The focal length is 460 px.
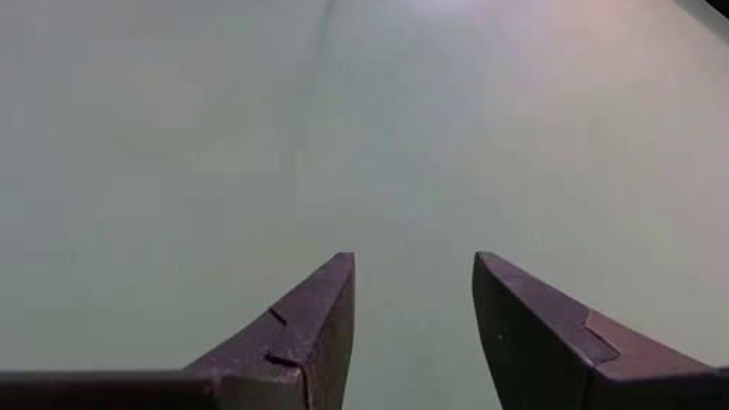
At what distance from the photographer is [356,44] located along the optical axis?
0.954 ft

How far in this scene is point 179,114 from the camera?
0.875 feet

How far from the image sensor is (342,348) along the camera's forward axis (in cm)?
8.5

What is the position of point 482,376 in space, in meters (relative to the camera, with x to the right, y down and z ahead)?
(0.051, 0.074, 0.195)

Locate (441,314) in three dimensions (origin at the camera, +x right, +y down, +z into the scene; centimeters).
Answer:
(3.5, 5.0, 20.8)

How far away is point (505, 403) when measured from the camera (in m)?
0.087

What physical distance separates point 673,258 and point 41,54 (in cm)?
38.2

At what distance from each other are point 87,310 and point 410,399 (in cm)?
15.2

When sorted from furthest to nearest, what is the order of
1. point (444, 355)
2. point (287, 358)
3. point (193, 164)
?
point (193, 164), point (444, 355), point (287, 358)

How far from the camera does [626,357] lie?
2.35 inches

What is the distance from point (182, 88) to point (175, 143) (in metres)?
0.040

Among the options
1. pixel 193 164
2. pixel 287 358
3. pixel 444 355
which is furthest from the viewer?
pixel 193 164

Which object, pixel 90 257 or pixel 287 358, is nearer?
pixel 287 358

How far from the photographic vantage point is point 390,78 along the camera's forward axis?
27.7cm

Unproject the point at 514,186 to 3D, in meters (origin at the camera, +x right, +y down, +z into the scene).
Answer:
(0.080, -0.010, 0.239)

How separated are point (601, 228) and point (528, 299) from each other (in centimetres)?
17.4

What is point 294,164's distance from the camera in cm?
24.9

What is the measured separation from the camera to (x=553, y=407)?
6.9 centimetres

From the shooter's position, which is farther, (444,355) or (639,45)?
(639,45)

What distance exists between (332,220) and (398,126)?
69 mm

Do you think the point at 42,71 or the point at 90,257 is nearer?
the point at 90,257

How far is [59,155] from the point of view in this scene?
0.255 metres

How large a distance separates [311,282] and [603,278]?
179mm
